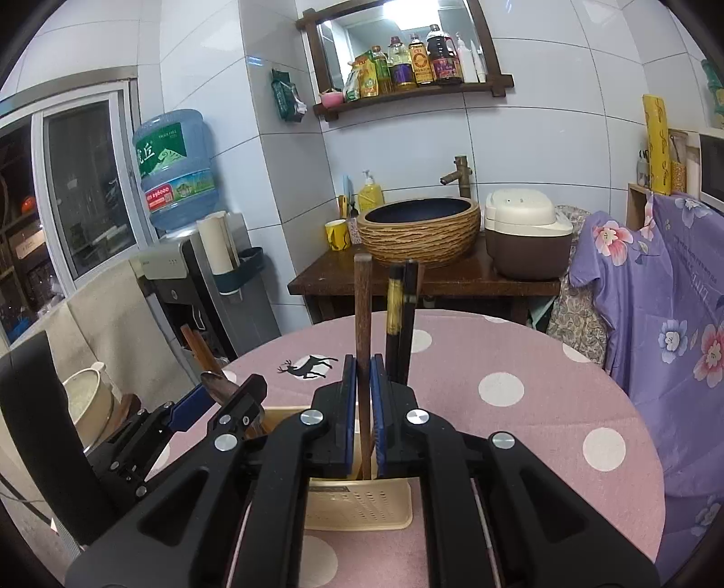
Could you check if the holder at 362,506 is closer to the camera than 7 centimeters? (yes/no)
No.
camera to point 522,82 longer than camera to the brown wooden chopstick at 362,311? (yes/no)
Yes.
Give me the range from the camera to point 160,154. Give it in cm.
58.8 centimeters.
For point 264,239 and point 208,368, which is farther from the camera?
Point 264,239.
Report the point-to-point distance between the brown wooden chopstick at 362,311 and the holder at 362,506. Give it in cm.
17.1 centimeters.
